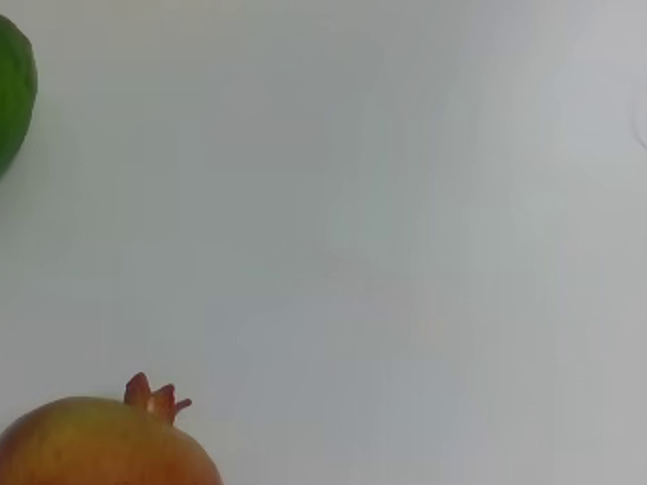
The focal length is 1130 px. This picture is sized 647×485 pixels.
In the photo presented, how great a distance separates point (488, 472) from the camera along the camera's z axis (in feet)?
1.141

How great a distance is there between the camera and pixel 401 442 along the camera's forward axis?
354 mm

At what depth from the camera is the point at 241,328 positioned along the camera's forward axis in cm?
37.5

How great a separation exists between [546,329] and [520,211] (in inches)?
1.83

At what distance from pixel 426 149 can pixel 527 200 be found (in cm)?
4.2

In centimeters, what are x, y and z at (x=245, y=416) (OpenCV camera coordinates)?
(-2.5, 5.5, 36.0)

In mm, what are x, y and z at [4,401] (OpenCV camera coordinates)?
(-101, 51, 363)

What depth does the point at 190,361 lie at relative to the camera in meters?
0.369

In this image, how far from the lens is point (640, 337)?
36.8 centimetres

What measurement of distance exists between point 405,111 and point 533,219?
6.5 centimetres

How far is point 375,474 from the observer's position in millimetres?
349

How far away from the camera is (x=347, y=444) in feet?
1.162

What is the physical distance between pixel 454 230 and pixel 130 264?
0.368 feet

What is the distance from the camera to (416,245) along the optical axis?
1.280ft

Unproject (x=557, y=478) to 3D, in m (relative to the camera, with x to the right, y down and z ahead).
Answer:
(0.071, 0.071, 0.346)

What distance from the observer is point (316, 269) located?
1.265ft

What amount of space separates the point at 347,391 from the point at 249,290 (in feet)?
0.162

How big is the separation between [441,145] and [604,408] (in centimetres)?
11.3
